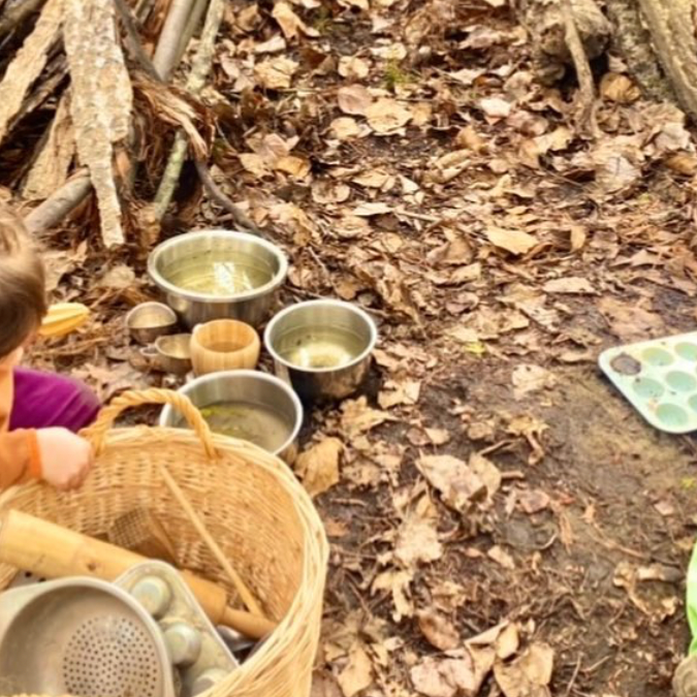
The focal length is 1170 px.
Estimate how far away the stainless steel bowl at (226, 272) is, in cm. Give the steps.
Opposite edges: (147, 272), (287, 272)
Actual span ≈ 37.5 cm
Span in pixels = 287 - 147 = 140 px
Depth = focal length * actual span / span in pixels = 1170 * 37.5 / 140 = 313.4 cm
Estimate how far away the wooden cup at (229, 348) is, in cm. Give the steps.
Opposite edges: (188, 347), (261, 347)
Actual span ≈ 17.5 cm
Span in pixels = 261 - 188 = 73 px
Depth = focal length * actual span / span in pixels = 1170 * 17.5 / 73 = 280.5 cm
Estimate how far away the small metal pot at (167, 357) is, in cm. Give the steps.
Opposite edges: (147, 347), (189, 347)
Actual span ≈ 10.4 cm
Span in pixels = 189 - 147 = 42 px
Depth = focal length * actual span / span in pixels = 1170 * 10.4 / 42 = 289.7 cm
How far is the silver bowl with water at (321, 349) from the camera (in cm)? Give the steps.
Opposite edges: (263, 341), (377, 341)
Actual span ≈ 29.1 cm
Span in pixels = 377 - 263 = 114 px
Depth = focal length * actual span / span in pixels = 1170 * 29.1 / 114 = 298.7 cm
